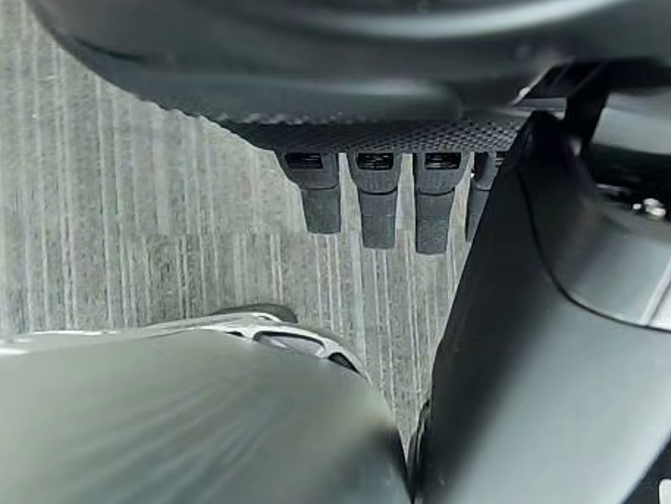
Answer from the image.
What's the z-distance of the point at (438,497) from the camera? 8.3 centimetres
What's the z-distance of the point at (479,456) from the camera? 7.0 centimetres
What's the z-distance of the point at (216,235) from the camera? 57.2 centimetres
